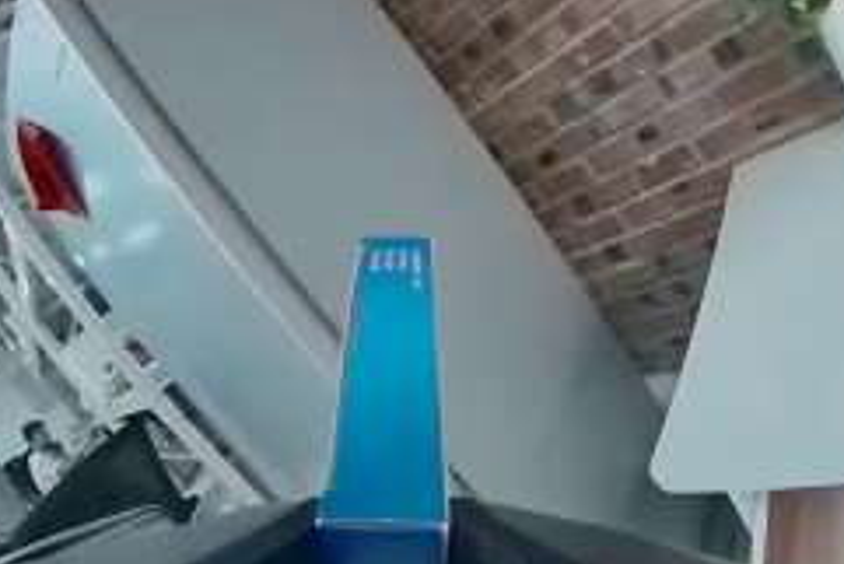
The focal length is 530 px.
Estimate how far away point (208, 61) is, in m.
0.654
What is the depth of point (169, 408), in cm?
98.8
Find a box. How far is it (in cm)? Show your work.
Pixel: (386, 390)
Opposite edges: (330, 478), (446, 478)
Size in the image = 446 - 330 = 116 px
Physical size ≈ 2.2 cm
Depth = focal length · physical size / size in the image = 530 · 2.2 / 116 = 10.1 cm
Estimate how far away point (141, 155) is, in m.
0.566
